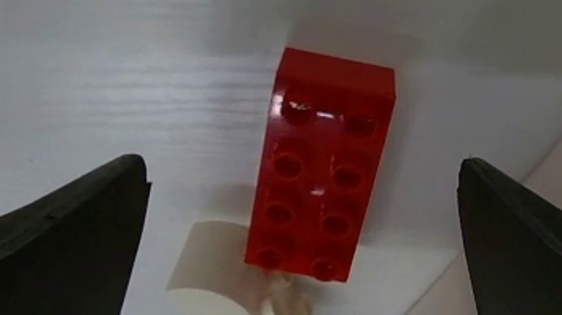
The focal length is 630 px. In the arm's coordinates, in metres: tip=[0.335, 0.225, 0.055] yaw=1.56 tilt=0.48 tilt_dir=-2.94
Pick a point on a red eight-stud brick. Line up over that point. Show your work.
Red eight-stud brick: pixel (325, 167)
Spot straight below the gripper: (309, 139)
Error right in the image ≈ 0.005 m
Error up in the image ≈ -0.009 m
Image right, in the arm's axes = (cos(yaw), sin(yaw)) = (cos(1.56), sin(1.56)) = (0.011, 1.000)
Image up, in the arm's axes = (-sin(yaw), cos(yaw)) = (-1.000, 0.011)
Move = error right · image right + error up · image up = 0.005 · (0.011, 1.000) + (-0.009) · (-1.000, 0.011) = (0.009, 0.005) m
New position = tip + move = (0.335, 0.225) + (0.009, 0.005) = (0.344, 0.230) m
Distance to move = √(0.009² + 0.005²) = 0.010 m
Lined up before the move (within 0.02 m)? 0.010 < 0.02, so yes
